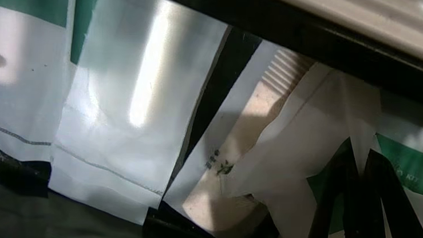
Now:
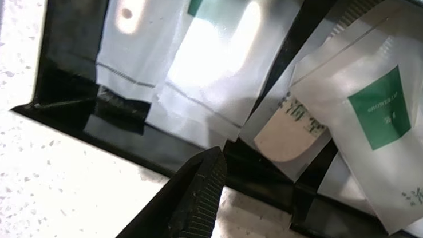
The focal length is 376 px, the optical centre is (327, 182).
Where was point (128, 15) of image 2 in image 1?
[1, 62]
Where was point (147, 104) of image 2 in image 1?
[48, 165]
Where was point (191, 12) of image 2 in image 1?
[73, 58]
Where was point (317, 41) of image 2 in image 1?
[246, 87]
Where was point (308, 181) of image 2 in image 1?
out of view
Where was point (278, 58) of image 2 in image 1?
[198, 109]
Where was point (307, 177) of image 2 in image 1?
out of view
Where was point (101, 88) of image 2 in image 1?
out of view
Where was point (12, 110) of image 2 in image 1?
out of view
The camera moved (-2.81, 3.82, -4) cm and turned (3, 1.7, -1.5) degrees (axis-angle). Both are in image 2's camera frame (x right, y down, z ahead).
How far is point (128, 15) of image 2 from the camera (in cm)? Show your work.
Same point in image 1: (1, 62)
Lens distortion: small
With the camera's turn undone = (1, 62) rotated by (-3, -1.7, 1.5) degrees = (-11, 72)
Parallax in x = -11 - 128 = -139 px
Pixels from centre = -11 - 327 = -338 px
Depth = (focal length × move right - pixels from centre × move ahead) / parallax = (376 × (-2.81) - (-338) × (-4)) / (-139) = (-1056.56 - 1352) / (-139) = -2408.56 / (-139) = 17.3 cm
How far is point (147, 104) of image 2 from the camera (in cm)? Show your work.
Same point in image 1: (48, 165)
Lens distortion: small
With the camera's turn undone = (48, 165) rotated by (-3, -1.7, 1.5) degrees = (31, 177)
Parallax in x = 31 - 147 = -116 px
Pixels from centre = 31 - 327 = -296 px
Depth = (focal length × move right - pixels from centre × move ahead) / parallax = (376 × (-2.81) - (-296) × (-4)) / (-116) = (-1056.56 - 1184) / (-116) = -2240.56 / (-116) = 19.3 cm
